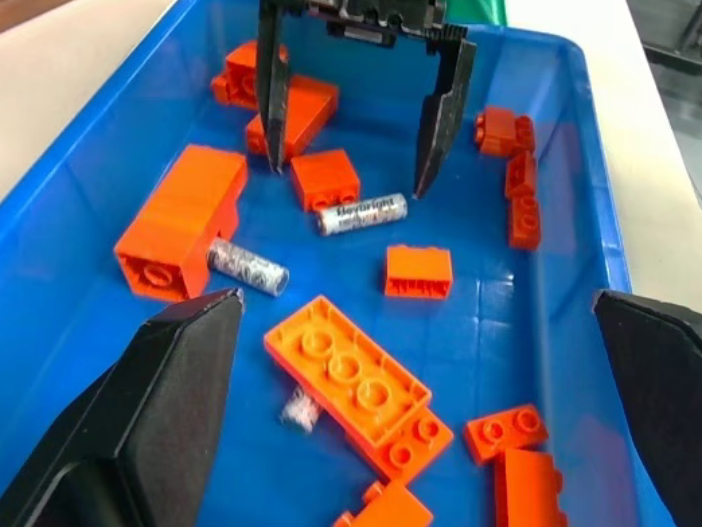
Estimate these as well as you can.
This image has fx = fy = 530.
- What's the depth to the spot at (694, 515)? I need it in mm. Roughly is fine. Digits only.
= 68
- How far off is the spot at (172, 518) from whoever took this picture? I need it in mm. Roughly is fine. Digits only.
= 68
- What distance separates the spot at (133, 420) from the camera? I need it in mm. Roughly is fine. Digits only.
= 61
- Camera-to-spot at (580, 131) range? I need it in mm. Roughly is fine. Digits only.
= 249
